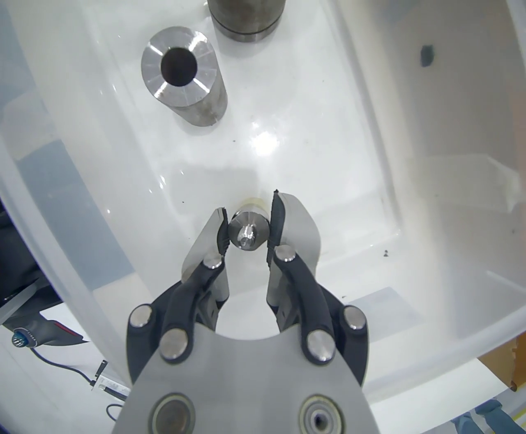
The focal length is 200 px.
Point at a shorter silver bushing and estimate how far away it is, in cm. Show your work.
Location: (179, 68)
Edge pixels: (147, 88), (218, 68)
Size in pixels = √((218 - 147)² + (88 - 68)²) = 74 px
Real size ≈ 3.7 cm
Depth = focal length × real size / size in pixels = 200 × 3.7 / 74 = 10.0 cm
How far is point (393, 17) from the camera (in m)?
0.098
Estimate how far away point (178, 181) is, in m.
0.155
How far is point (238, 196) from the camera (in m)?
0.159
